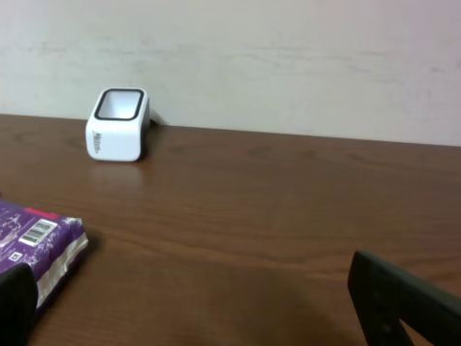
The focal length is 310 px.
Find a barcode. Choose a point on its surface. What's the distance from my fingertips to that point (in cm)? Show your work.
Where the fingertips would meet: pixel (183, 286), depth ≈ 9.5 cm
Barcode: pixel (43, 226), depth ≈ 28.1 cm
Ahead = object depth − fingertip depth = 28.1 − 9.5 = 18.6 cm
Right of the fingertips ≈ -12.7 cm
Down from the fingertips ≈ 1.4 cm
Distance = √(ahead² + right² + down²) = √(18.6² + (-12.7)² + 1.4²) = 22.6 cm
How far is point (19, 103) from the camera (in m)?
0.665
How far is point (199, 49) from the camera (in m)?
0.542
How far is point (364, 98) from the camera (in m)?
0.530
